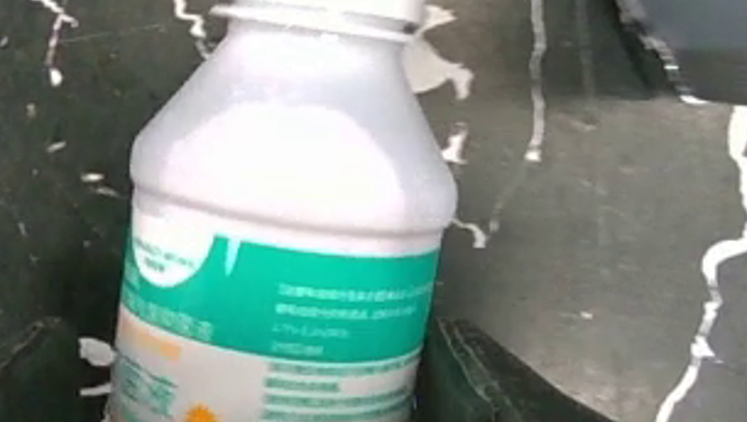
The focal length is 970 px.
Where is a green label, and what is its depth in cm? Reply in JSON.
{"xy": [233, 293], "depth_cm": 11.8}
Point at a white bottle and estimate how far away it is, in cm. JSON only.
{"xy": [292, 187], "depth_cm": 11.6}
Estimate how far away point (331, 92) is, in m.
0.120
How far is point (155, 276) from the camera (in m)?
0.124
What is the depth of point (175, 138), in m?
0.122
